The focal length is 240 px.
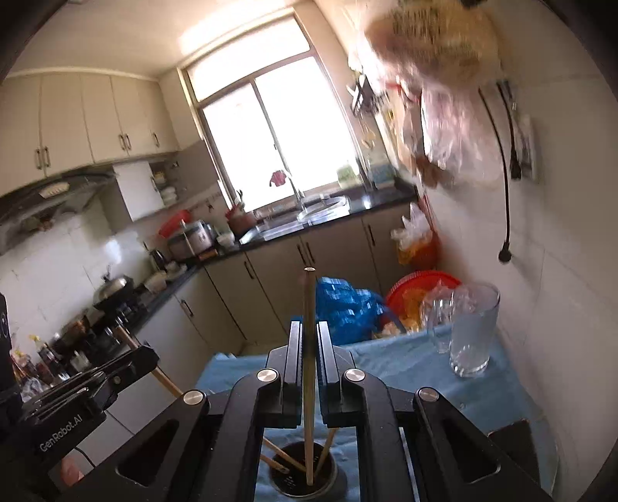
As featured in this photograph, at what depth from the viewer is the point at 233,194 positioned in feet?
6.371

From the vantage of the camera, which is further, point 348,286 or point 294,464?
point 348,286

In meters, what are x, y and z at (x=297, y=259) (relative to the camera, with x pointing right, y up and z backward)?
(-0.040, 0.046, -1.425)

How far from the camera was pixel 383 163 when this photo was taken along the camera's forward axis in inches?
57.63

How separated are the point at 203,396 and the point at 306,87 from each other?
2042 mm

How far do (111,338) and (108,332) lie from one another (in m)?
0.037

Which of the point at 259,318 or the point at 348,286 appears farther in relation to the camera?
the point at 259,318

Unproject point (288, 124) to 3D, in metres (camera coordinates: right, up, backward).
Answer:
(-0.127, 1.138, -1.643)

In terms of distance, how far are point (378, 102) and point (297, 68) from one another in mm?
890

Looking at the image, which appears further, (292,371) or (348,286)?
(348,286)

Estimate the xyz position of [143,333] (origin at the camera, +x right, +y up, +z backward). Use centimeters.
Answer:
(-80.1, -32.9, -95.2)

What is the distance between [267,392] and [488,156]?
0.544m

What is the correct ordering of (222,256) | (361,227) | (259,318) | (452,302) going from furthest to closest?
1. (259,318)
2. (222,256)
3. (361,227)
4. (452,302)

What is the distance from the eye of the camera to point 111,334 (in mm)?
861

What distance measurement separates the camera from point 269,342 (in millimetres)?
1746

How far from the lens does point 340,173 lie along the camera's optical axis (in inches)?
66.83

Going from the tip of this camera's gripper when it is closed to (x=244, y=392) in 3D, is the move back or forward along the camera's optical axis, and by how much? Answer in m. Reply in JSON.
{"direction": "back", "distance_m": 0.061}

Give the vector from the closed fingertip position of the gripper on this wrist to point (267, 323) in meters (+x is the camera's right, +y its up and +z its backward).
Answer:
(-0.272, -0.378, -1.569)

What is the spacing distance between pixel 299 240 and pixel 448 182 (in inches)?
34.70

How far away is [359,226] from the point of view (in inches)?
50.49

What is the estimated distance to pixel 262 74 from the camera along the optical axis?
57.31 inches

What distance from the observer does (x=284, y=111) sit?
1.599m

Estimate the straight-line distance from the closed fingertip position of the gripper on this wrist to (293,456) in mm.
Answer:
227

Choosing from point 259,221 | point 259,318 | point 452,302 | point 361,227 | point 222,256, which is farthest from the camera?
point 259,221

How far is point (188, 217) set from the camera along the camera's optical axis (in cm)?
183.6

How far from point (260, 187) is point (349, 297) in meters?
1.454

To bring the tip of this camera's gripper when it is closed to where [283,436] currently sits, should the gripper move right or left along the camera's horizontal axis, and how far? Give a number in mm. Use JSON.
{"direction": "left", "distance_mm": 39}
